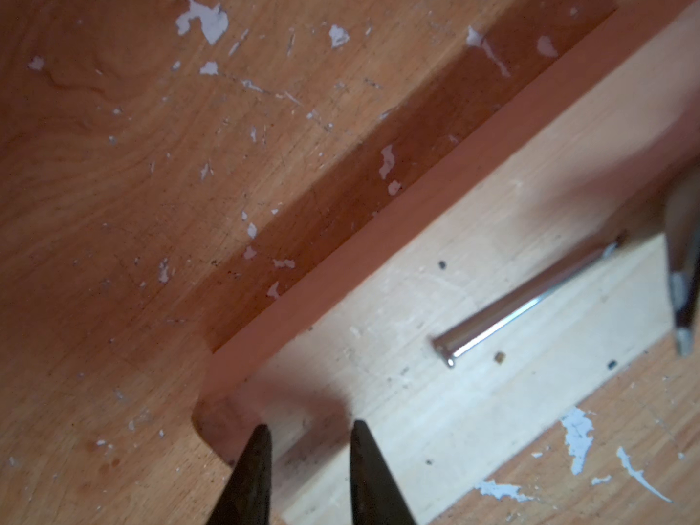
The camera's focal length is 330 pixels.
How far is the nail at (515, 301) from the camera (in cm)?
9.4
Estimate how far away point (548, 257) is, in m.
0.094
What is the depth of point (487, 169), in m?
0.092
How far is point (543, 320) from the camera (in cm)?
9.8
